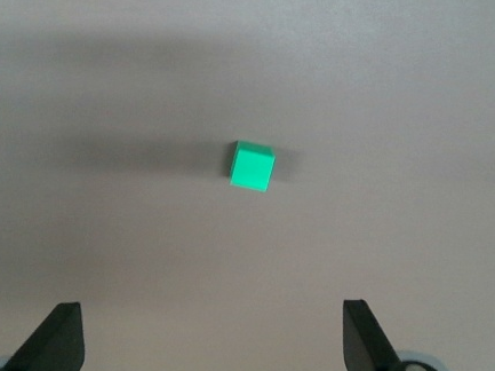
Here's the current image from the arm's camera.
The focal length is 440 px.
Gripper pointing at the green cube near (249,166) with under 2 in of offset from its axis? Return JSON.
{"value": true}
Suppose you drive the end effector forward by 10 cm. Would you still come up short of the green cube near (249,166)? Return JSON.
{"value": true}
